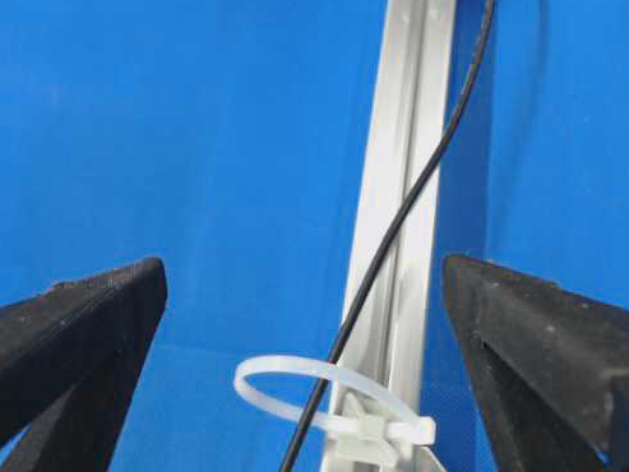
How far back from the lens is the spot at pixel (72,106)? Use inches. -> Approx. 14.7 in.
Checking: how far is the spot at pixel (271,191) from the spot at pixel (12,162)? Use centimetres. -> Approx. 11.3 cm.
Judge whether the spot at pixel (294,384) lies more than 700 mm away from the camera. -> No.
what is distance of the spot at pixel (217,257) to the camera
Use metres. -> Approx. 0.331 m.
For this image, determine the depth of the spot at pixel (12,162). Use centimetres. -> Approx. 35.7 cm.
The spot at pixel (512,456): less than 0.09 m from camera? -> No.
